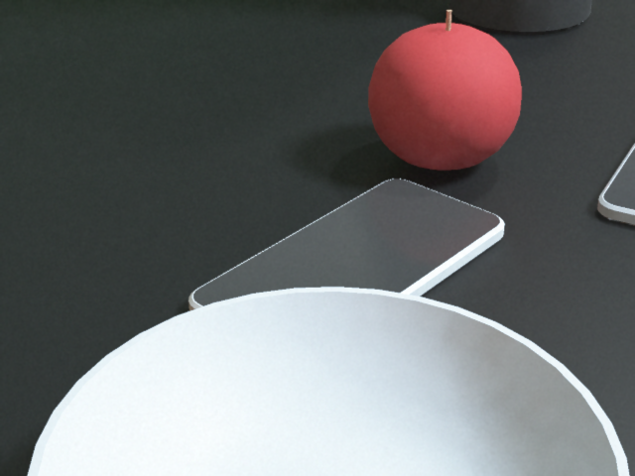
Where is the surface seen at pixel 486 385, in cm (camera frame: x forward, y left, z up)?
(36.4, -5.8, -5.1)

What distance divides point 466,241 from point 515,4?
290 mm

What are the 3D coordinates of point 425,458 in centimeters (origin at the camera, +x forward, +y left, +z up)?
(36.4, -3.7, -7.6)

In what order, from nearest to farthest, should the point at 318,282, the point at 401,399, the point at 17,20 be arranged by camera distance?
the point at 401,399
the point at 318,282
the point at 17,20

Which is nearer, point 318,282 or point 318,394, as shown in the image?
point 318,394

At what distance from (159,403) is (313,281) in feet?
0.370

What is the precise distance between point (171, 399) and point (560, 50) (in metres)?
0.438

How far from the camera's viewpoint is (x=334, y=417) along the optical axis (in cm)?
37.8

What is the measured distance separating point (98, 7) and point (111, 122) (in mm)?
207

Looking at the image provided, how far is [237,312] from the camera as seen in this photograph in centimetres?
38.1

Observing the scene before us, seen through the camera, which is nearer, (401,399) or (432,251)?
(401,399)

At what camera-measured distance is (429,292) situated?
1.512 feet

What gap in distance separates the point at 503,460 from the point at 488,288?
126 mm

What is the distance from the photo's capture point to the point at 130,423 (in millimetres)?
351

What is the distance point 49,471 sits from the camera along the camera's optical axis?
0.313 metres

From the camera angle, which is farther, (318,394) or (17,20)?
(17,20)

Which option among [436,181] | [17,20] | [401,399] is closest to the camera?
[401,399]

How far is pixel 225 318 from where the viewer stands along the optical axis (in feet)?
1.244

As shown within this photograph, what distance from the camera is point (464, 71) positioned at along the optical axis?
512 mm

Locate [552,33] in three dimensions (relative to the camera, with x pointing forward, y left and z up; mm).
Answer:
(730, -162, 141)

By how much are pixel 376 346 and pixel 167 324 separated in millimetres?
76

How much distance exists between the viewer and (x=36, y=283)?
1.542ft

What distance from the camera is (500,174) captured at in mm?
554
